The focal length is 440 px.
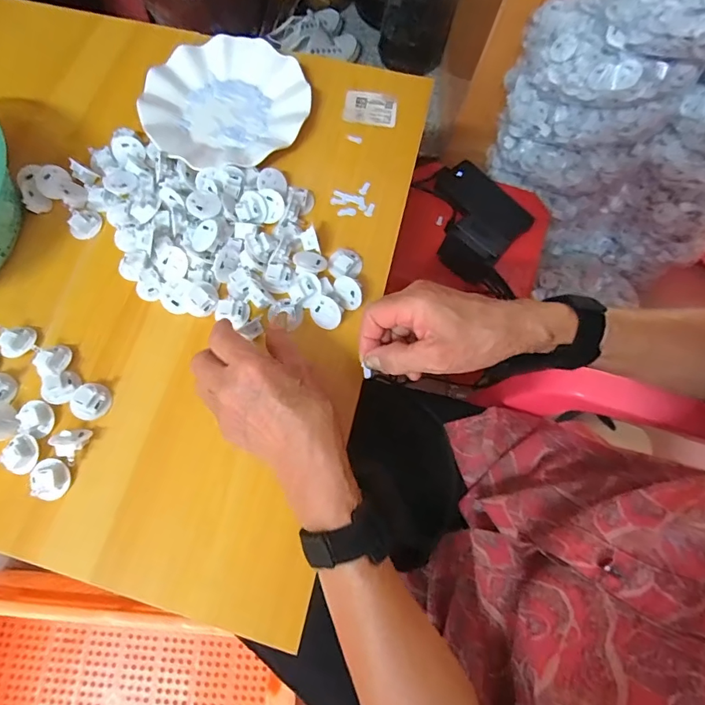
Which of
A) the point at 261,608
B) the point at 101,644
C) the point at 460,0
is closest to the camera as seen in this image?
the point at 261,608

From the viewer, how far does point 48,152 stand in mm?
456

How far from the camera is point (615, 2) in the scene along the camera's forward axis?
1.894 ft

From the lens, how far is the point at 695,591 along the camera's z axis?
0.275m

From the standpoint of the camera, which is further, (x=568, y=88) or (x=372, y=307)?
(x=568, y=88)

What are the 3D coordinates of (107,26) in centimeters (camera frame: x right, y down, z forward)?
(-30.5, -40.4, 49.9)

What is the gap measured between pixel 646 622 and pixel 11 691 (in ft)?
3.090

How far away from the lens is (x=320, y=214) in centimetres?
45.3

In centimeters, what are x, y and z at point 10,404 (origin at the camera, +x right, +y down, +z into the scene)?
(-30.4, 4.5, 35.7)

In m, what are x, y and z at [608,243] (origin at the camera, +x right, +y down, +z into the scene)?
(0.523, -0.233, 1.003)

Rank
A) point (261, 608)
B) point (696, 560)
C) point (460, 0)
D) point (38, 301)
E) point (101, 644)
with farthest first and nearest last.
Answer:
1. point (460, 0)
2. point (101, 644)
3. point (38, 301)
4. point (261, 608)
5. point (696, 560)

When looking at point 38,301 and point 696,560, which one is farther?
point 38,301

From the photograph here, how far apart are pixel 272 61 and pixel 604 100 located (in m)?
0.471

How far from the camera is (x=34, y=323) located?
0.389m

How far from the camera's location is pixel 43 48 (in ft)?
1.546

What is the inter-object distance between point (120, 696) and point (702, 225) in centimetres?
128.3

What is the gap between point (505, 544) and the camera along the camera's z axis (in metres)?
0.386

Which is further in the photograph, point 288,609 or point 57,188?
point 57,188

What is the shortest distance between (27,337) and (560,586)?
1.529 ft

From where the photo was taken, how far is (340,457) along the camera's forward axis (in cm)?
30.1

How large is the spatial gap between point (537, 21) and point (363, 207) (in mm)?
461

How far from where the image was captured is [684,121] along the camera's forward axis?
29.52 inches

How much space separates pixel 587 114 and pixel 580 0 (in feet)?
0.476
